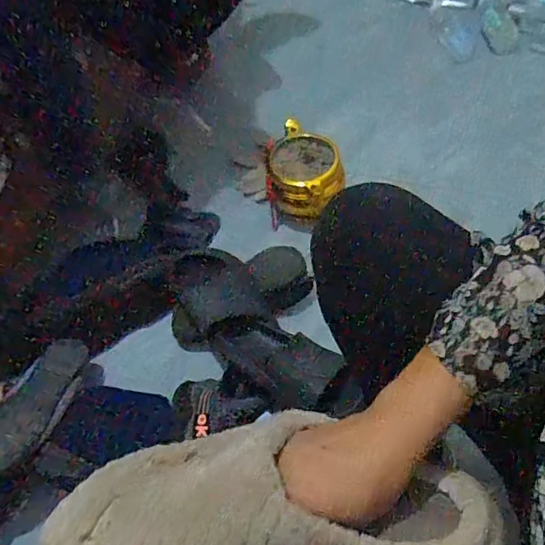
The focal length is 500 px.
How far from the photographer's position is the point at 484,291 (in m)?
0.320

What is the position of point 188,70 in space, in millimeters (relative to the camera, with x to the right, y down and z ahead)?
(-138, -379, 1023)

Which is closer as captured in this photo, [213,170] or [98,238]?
[98,238]

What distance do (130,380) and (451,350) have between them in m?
0.629

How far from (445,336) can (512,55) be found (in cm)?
114.7

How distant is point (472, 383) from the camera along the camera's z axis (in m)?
0.295

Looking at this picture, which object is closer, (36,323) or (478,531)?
(478,531)

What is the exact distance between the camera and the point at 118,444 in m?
0.740

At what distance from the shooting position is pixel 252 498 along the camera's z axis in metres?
0.269

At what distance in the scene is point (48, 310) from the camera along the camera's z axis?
82.2 centimetres

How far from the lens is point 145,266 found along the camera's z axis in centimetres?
86.1

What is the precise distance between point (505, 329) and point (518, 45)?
3.836 feet

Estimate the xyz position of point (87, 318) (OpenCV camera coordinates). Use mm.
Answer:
(-263, 73, 843)

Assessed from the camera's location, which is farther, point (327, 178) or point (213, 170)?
point (213, 170)

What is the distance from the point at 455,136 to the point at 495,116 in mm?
112

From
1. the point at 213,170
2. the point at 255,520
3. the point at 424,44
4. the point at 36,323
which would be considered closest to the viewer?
the point at 255,520

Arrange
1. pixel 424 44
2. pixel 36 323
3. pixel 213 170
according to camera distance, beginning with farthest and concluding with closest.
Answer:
pixel 424 44, pixel 213 170, pixel 36 323

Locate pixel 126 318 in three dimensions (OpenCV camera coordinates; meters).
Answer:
(-0.213, 0.075, 0.859)

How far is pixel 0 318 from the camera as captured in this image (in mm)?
774

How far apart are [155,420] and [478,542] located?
548 mm

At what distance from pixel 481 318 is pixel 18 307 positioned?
0.678 meters

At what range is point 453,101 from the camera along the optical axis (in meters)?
1.111

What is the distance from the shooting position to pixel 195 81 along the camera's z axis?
1.023m
